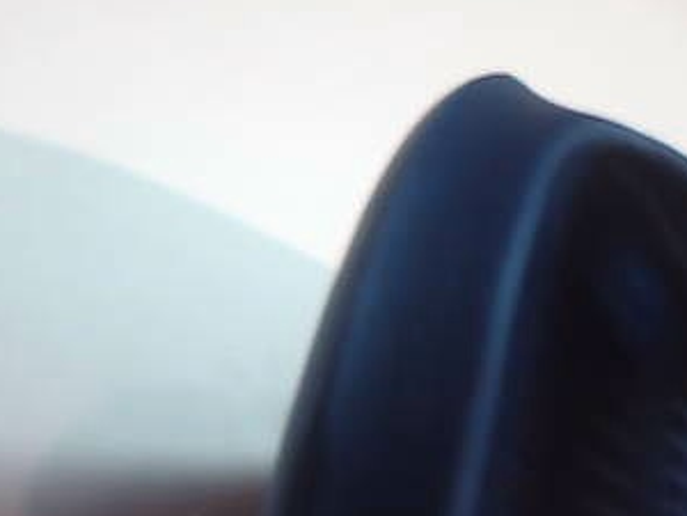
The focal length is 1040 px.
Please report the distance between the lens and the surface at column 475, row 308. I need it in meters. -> 0.094 m
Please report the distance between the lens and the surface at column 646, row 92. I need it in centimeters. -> 39.9 cm
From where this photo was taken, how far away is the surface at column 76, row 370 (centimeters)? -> 21.8 cm
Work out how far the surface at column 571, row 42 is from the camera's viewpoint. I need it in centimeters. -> 37.4 cm
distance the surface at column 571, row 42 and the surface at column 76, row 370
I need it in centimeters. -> 23.2 cm
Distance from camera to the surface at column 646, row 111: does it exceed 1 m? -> no
